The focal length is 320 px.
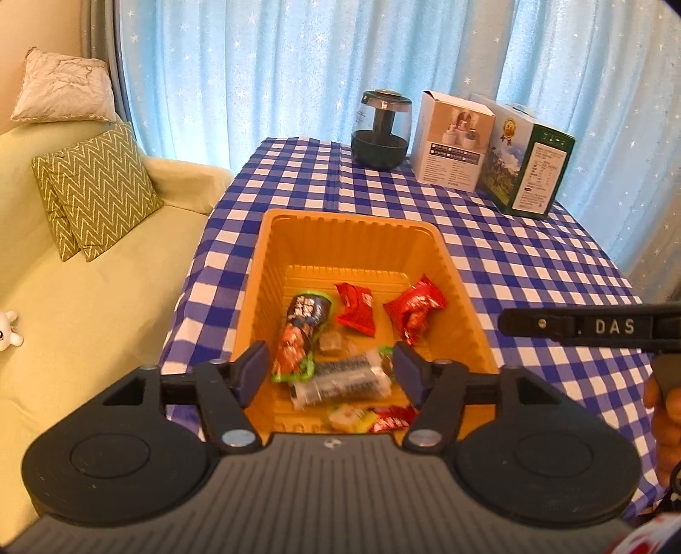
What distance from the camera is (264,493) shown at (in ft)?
0.14

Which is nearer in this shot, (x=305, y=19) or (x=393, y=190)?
(x=393, y=190)

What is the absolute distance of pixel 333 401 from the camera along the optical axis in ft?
0.86

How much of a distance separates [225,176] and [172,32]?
0.62m

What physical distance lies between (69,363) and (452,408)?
87.6 cm

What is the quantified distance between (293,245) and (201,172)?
2.618ft

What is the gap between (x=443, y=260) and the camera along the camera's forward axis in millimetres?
347

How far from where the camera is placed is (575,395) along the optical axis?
282 mm

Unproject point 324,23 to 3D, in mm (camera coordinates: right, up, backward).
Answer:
(-21, 716, -721)

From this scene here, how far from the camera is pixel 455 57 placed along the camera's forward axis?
0.71 m

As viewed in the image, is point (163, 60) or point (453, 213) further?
point (163, 60)

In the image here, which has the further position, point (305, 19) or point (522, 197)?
point (305, 19)

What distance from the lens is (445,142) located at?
0.59 metres

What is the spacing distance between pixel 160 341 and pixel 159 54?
1.05m

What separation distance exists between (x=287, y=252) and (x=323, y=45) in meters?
0.74

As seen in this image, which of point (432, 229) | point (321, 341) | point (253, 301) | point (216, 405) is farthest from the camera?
point (432, 229)

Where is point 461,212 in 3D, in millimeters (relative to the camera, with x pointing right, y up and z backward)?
(248, 111, -568)

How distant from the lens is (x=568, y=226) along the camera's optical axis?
0.60 m

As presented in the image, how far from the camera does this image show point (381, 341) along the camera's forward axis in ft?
1.09

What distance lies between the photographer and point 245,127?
1.01 metres

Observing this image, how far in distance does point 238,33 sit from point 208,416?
1.09m

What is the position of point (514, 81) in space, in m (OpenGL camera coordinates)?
(0.540, 0.555, -0.699)

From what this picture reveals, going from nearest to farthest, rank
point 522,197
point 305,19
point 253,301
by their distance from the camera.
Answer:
point 253,301
point 522,197
point 305,19
